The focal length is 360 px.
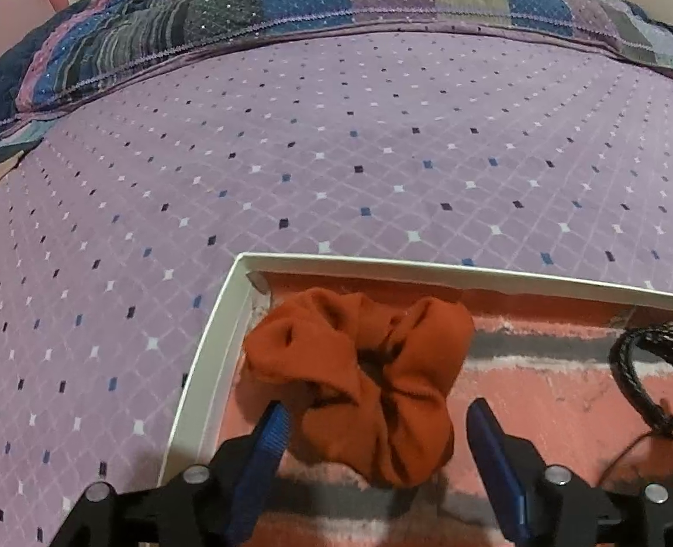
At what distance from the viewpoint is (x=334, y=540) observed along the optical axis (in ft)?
0.38

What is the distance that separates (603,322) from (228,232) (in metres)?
0.24

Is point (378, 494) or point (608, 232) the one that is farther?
point (608, 232)

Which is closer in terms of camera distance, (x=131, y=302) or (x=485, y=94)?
(x=131, y=302)

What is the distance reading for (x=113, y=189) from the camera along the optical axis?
309 mm

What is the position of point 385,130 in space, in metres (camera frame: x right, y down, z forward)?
(0.040, -0.126, 0.298)

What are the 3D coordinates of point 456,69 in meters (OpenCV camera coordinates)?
(0.154, -0.284, 0.416)

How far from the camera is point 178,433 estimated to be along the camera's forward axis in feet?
0.40

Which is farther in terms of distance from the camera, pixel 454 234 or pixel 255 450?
pixel 454 234

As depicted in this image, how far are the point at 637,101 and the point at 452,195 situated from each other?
50.0 centimetres

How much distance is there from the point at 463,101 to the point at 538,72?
0.756ft

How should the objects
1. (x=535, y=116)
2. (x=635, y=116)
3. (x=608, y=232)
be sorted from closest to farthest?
(x=608, y=232)
(x=535, y=116)
(x=635, y=116)

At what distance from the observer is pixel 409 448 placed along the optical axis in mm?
110

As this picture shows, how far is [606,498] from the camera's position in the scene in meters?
0.05

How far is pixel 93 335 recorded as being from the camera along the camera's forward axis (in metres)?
0.20

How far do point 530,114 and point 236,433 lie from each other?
0.39 meters

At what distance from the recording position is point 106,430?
157 millimetres

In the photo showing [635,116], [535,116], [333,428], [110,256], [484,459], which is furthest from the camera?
[635,116]

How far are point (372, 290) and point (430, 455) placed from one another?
0.09 meters

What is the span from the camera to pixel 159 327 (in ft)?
0.65

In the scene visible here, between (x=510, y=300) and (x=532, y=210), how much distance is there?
95 millimetres

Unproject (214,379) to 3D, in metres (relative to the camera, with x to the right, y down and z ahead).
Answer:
(-0.055, 0.046, 0.149)

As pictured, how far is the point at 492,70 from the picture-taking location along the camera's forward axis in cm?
41.6
